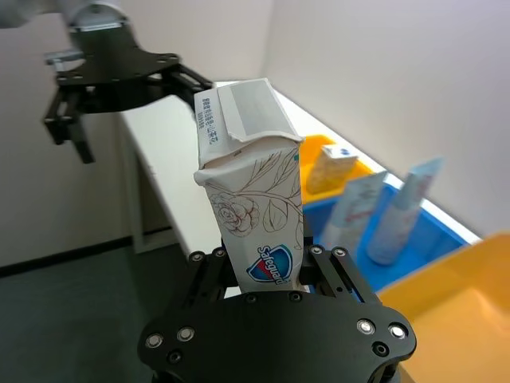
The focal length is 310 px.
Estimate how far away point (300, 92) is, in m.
0.93
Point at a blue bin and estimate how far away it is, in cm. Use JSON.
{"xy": [431, 239], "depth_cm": 48.2}
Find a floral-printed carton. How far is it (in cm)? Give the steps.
Pixel: (249, 140)
Edges: (204, 186), (300, 185)
Size in the image = √((300 - 204)² + (186 - 185)²) = 96 px
Physical size ≈ 3.5 cm
Distance from the camera = focal length × physical size / size in the image = 310 × 3.5 / 96 = 11.3 cm
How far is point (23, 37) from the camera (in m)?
0.72
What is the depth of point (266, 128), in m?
0.11
